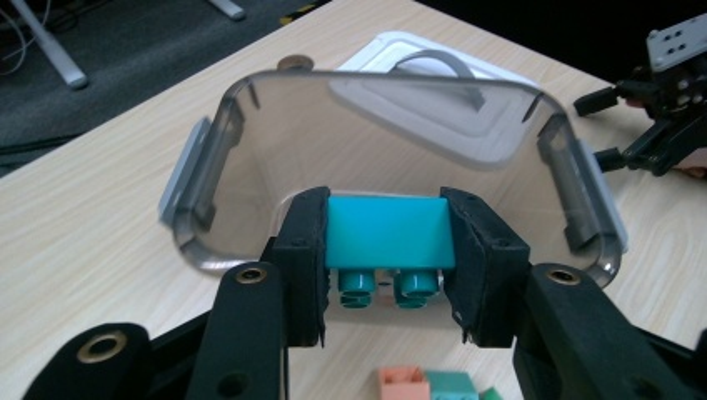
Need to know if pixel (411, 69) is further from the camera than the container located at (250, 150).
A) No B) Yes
B
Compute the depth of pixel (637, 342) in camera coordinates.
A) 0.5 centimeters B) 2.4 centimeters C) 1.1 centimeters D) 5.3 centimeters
D
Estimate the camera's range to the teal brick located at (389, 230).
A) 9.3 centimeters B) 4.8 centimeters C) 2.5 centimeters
A
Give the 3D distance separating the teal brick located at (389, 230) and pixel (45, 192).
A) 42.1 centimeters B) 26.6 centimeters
A
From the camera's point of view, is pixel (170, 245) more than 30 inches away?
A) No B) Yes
A
